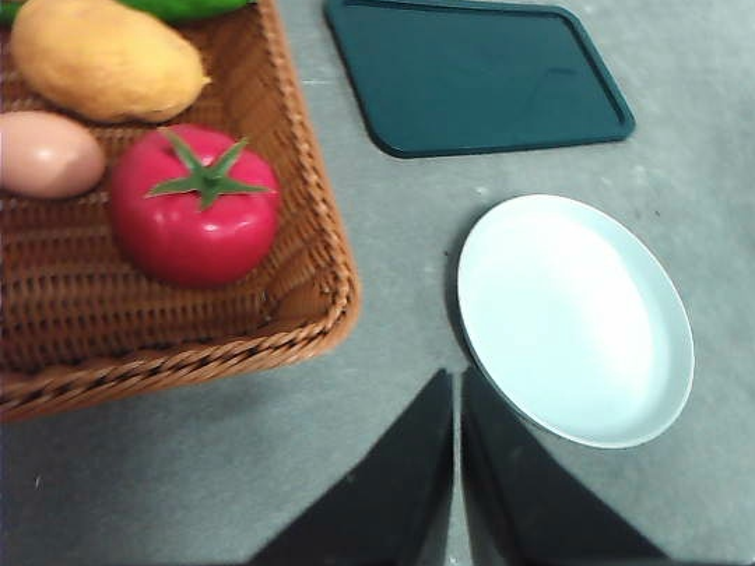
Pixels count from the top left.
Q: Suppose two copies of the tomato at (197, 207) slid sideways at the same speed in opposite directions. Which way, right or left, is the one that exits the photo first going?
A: Left.
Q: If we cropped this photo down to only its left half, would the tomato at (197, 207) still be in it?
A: Yes.
